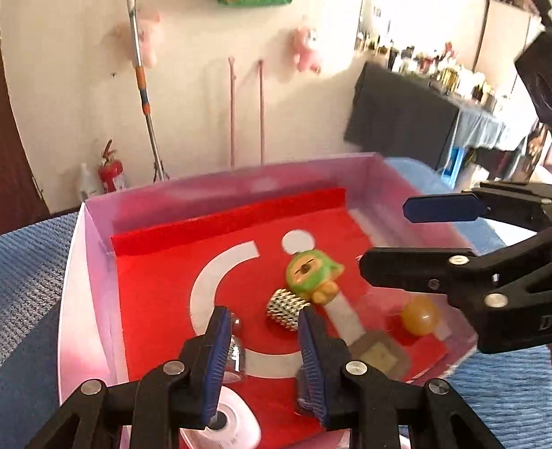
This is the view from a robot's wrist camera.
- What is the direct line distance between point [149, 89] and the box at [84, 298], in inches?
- 46.1 in
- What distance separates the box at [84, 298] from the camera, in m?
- 0.161 m
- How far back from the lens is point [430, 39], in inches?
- 54.3 in
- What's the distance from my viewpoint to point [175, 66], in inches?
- 40.3 in
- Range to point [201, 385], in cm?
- 6.7 cm
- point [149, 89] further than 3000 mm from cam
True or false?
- false
